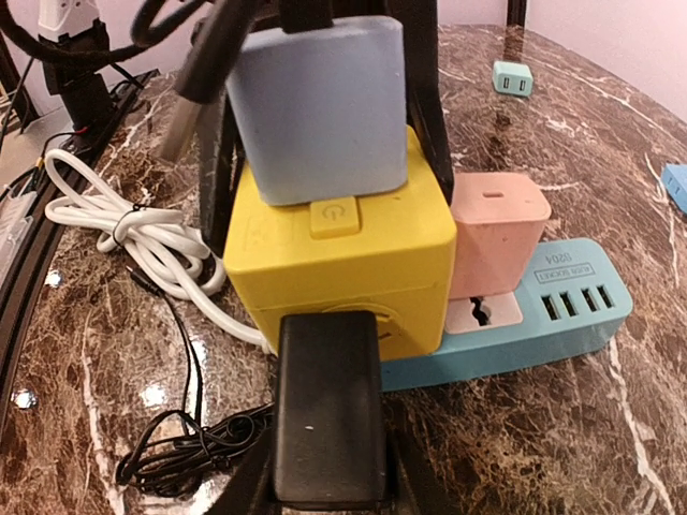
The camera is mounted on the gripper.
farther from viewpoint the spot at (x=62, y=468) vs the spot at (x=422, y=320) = spot at (x=62, y=468)
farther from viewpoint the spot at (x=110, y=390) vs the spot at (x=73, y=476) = spot at (x=110, y=390)
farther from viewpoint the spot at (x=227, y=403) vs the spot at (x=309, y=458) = spot at (x=227, y=403)
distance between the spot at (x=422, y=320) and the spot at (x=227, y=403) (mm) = 102
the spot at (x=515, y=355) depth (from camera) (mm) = 136
